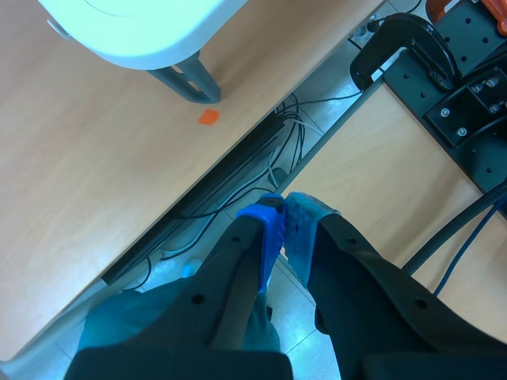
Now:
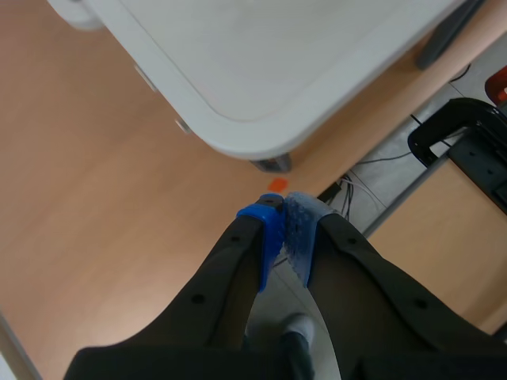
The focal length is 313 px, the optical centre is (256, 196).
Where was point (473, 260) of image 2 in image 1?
[403, 186]
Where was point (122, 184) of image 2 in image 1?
[35, 123]
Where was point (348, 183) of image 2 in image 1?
[299, 123]
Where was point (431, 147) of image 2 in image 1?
[372, 76]
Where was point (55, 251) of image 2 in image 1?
out of view
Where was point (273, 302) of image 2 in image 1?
hidden
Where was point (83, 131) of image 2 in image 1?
out of view
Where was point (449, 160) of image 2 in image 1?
[384, 84]
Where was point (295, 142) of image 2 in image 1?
[192, 44]
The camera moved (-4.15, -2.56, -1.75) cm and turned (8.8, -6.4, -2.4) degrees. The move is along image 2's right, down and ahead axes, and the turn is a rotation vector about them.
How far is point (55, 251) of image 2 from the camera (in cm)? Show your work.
Same point in image 1: out of view, so can't triangulate
Estimated depth ≈ 48.7 cm
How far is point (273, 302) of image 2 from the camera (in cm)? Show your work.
Same point in image 1: hidden, so can't triangulate
Estimated depth ≈ 114.7 cm
